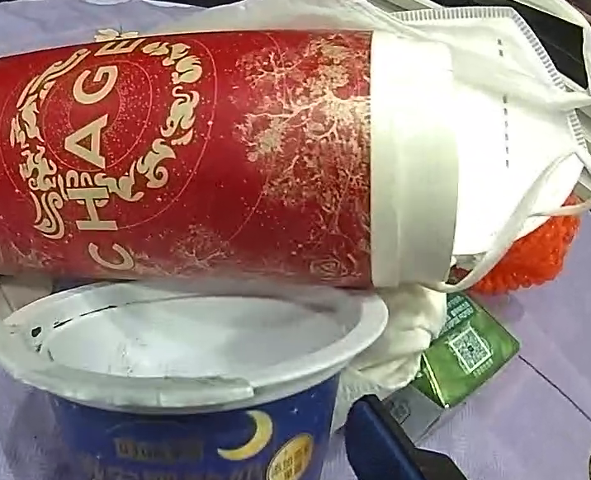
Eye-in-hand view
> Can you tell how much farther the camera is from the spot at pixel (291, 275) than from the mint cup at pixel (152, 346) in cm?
Not in view
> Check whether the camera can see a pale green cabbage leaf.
No
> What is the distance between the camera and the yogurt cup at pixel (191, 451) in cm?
8.6 centimetres
